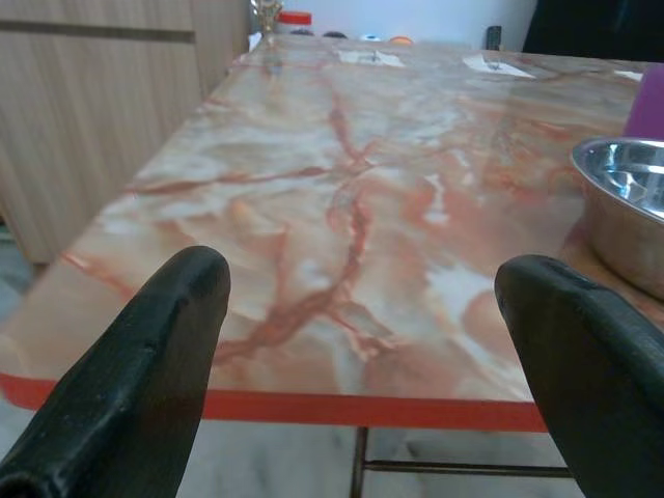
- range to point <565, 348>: 7.6 centimeters.
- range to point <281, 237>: 23.0 centimeters.
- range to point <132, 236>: 22.0 centimeters.
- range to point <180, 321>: 7.2 centimeters.
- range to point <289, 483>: 82.4 centimeters.
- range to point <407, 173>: 31.3 centimeters.
